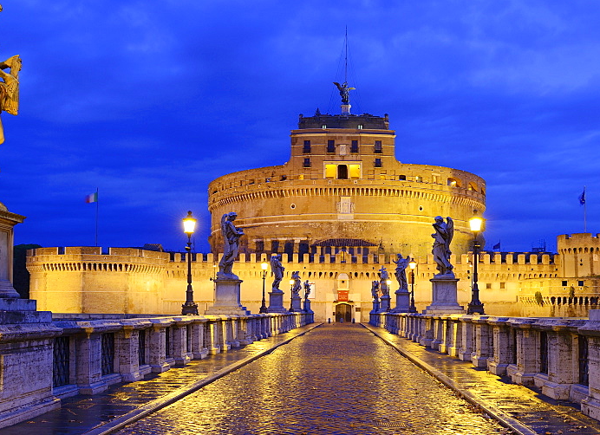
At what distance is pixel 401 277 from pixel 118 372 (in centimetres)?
3264

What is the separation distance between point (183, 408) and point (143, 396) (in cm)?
101

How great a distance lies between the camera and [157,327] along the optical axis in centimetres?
1433

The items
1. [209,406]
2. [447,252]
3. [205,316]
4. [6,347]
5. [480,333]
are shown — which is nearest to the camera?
[6,347]

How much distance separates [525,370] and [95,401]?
597 centimetres

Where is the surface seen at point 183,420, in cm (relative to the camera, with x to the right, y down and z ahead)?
(-120, 210, 893)

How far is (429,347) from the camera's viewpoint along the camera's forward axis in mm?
22804

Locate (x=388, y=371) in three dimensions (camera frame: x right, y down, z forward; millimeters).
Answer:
(1589, 2771, 15469)

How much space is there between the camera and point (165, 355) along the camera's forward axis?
15.1m

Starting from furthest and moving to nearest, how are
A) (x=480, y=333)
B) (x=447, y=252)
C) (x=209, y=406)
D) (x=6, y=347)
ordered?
(x=447, y=252) > (x=480, y=333) > (x=209, y=406) > (x=6, y=347)

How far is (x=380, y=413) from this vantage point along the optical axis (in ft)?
31.3

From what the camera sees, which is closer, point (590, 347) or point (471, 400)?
point (590, 347)

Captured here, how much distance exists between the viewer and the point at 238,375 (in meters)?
14.3

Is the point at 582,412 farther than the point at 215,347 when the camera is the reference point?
No

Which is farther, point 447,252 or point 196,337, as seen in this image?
point 447,252

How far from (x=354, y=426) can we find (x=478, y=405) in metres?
2.07

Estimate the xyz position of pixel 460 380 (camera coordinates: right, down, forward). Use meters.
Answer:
(2.45, 2.48, 13.04)

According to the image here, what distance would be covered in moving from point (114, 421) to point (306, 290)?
2485 inches

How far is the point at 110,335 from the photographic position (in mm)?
12446

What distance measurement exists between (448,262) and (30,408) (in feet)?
58.6

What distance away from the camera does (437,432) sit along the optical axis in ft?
27.2

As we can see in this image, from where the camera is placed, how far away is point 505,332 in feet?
46.7

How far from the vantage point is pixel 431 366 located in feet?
52.0
